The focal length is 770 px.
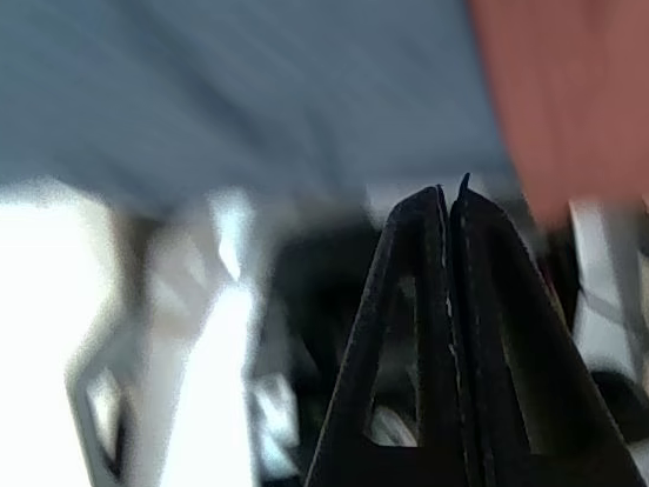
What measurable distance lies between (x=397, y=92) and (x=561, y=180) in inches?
2.82

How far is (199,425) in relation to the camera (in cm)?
65.0

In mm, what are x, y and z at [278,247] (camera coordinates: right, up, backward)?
(-35, -3, -610)

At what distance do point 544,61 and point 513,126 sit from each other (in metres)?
0.023

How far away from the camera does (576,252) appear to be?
698mm

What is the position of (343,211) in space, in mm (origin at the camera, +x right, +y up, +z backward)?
(17, 26, -623)

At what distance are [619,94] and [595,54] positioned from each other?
19 millimetres

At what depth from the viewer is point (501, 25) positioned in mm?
215

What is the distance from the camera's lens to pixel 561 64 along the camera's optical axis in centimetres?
22.7

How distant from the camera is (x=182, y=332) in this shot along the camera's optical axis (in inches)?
24.16

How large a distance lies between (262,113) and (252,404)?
1.622ft

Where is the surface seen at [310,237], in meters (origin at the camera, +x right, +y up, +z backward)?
(-0.010, 0.005, -0.614)

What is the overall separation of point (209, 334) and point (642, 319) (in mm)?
434

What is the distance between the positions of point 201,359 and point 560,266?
13.20 inches

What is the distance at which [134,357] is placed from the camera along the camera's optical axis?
0.623 metres

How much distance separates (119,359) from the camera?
62.6 centimetres

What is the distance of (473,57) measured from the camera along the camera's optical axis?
224 mm

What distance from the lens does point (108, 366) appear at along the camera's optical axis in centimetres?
63.1
